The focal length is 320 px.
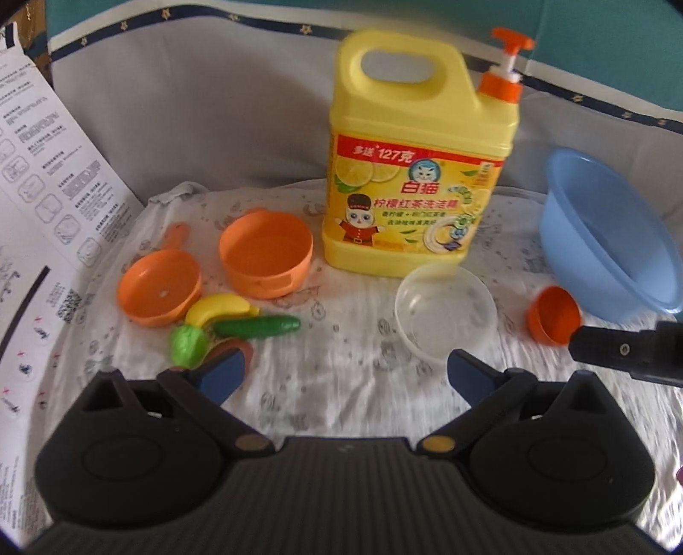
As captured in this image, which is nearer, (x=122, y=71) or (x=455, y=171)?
(x=455, y=171)

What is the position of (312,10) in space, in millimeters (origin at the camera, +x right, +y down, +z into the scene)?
(-40, -325, 290)

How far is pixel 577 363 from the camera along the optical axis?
265 millimetres

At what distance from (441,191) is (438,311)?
0.12 metres

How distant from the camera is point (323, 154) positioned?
15.34 inches

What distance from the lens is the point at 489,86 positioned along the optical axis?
19.6 cm

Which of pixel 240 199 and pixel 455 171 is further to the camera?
pixel 240 199

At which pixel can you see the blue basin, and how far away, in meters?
(606, 239), 0.394 meters

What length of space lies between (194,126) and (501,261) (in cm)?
43.3

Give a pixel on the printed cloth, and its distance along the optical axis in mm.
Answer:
(342,342), 270 mm

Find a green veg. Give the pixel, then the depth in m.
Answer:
(188, 345), 0.227 m

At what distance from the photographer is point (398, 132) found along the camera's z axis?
209 millimetres

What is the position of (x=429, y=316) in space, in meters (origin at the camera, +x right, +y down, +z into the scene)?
(0.081, 0.041, 0.294)

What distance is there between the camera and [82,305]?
280 mm

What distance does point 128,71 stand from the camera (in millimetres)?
297

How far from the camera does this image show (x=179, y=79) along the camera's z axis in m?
0.32

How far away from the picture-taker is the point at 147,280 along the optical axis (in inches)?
11.36

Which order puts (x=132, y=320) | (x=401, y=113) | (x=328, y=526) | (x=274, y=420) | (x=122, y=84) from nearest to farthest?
(x=328, y=526) → (x=401, y=113) → (x=274, y=420) → (x=132, y=320) → (x=122, y=84)

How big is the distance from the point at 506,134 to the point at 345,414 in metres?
0.25

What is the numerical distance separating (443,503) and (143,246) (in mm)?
380
